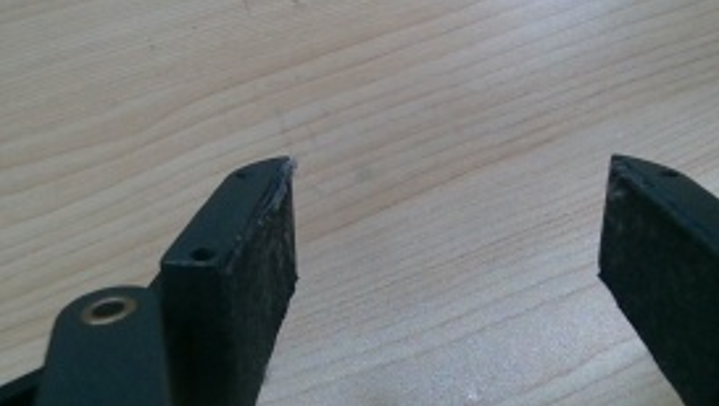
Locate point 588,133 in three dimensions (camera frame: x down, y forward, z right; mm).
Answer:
(-23, 186, 76)

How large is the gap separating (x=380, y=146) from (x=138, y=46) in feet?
0.390

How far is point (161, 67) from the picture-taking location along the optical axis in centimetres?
23.1

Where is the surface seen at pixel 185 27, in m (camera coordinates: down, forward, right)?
(-0.075, 0.243, -0.074)

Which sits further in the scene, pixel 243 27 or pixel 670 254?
pixel 243 27

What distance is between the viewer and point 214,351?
0.076 metres

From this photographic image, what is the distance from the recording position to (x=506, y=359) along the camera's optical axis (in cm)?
15.1

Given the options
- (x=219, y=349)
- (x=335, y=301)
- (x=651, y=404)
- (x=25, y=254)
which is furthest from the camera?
(x=25, y=254)

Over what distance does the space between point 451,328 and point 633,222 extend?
78 millimetres

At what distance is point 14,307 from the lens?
181mm

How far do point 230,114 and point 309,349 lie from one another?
9.5cm

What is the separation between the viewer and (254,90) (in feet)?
0.712

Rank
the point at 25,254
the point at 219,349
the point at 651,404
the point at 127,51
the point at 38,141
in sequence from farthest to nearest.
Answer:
1. the point at 127,51
2. the point at 38,141
3. the point at 25,254
4. the point at 651,404
5. the point at 219,349

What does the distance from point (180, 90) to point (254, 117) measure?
0.116 ft

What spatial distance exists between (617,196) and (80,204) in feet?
0.569

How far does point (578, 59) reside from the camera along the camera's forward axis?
0.203 meters

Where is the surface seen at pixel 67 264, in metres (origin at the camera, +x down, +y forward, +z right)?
(0.019, 0.187, -0.092)

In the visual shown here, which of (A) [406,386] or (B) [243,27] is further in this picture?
(B) [243,27]

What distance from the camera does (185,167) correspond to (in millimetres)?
202

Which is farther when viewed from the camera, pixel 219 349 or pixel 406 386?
pixel 406 386

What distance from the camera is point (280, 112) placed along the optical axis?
209 millimetres

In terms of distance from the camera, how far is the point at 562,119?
0.622ft

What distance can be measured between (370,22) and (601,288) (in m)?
0.137
